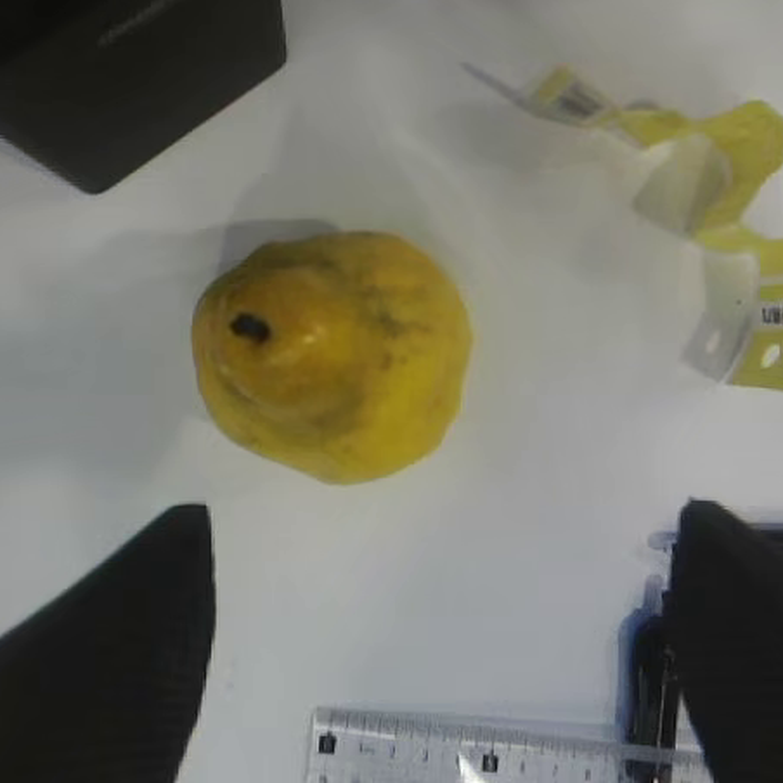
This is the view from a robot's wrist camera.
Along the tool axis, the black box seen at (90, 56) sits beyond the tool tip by 3.2 in.
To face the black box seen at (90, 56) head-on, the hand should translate 2.8 in to the left and 2.5 in up.
